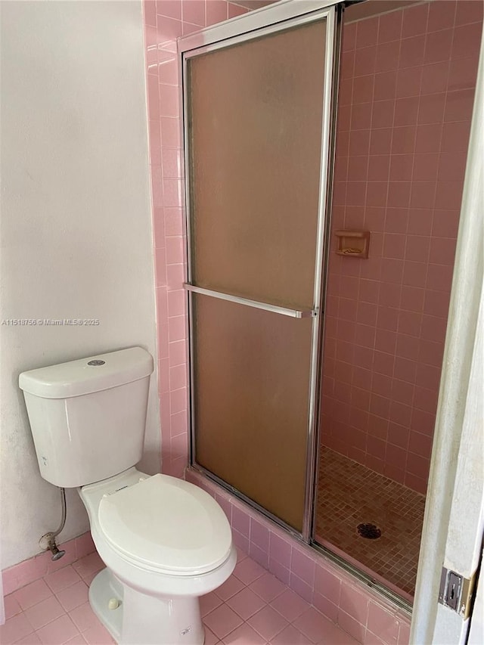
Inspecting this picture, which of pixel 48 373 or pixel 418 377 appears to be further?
pixel 418 377

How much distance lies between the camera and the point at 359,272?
2418mm

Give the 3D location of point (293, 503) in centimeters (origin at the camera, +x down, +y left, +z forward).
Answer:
(65, -18, 183)

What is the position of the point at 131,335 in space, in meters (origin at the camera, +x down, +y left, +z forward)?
(0.05, 0.42, 1.97)

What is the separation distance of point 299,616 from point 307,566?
0.16 m

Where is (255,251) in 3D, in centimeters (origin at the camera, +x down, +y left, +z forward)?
(-24, -5, 177)

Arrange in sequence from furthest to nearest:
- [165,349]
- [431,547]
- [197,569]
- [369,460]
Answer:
[369,460] → [165,349] → [197,569] → [431,547]

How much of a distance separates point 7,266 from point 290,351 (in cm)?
95

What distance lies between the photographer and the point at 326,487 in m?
2.40

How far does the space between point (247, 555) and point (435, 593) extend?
147 cm

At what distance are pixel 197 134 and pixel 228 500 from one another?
143cm

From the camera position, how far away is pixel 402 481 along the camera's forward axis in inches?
94.2

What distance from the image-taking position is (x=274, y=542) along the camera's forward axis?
190cm

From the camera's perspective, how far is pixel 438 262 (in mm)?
2113

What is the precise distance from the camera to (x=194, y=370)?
2166 millimetres

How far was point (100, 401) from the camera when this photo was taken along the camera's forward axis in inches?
67.2

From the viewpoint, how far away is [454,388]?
0.67 metres

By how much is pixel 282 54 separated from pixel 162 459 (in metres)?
1.60

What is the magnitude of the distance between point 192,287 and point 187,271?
0.08 metres

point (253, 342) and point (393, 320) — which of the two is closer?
point (253, 342)

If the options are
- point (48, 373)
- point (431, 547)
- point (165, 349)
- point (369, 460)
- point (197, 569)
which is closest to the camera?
point (431, 547)

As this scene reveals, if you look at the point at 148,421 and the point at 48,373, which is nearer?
the point at 48,373

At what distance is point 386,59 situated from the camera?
7.06 ft
